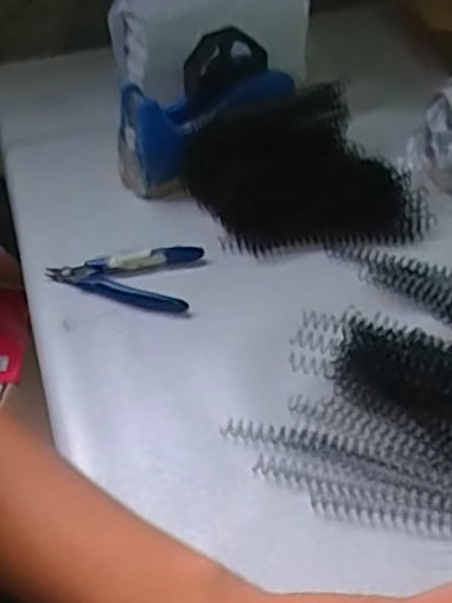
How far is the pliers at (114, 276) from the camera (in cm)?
58.2
